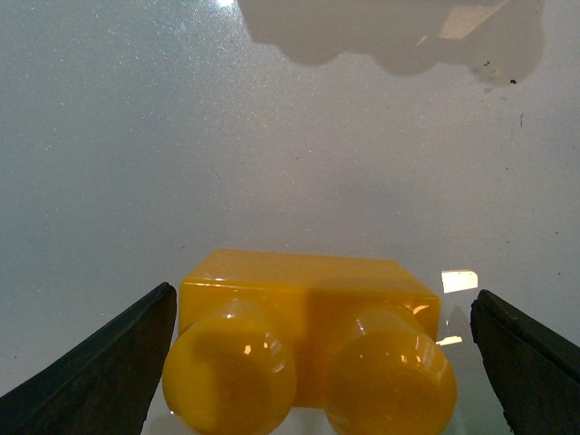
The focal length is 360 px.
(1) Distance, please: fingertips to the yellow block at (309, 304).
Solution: 2.0 cm
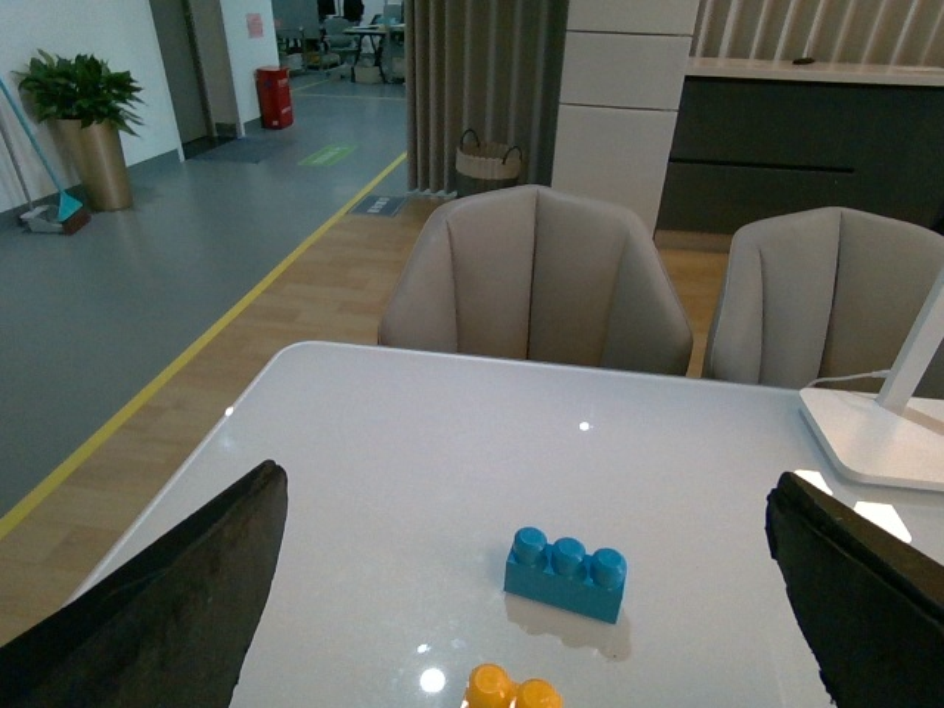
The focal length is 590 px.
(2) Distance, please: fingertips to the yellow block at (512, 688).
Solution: 32.8 cm
